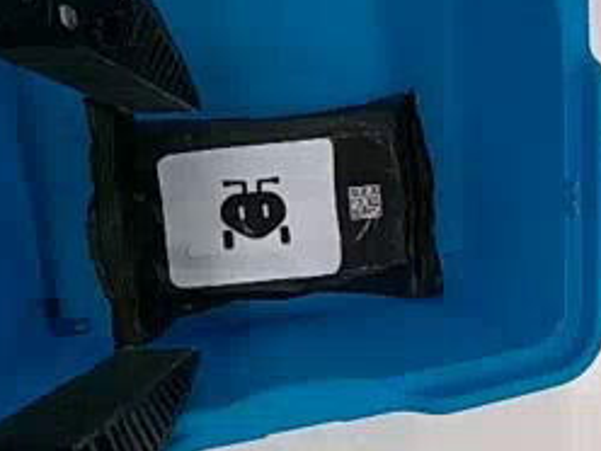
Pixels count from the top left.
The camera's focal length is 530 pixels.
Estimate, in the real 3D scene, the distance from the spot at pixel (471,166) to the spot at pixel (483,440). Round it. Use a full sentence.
The Euclidean distance from the spot at pixel (471,166) to the spot at pixel (483,440) measures 14 cm.
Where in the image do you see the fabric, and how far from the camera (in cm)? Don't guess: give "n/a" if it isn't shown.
n/a
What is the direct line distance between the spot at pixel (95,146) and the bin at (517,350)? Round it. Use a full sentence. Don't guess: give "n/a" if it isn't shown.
Taking depth into account, the spot at pixel (95,146) and the bin at (517,350) are 17 cm apart.
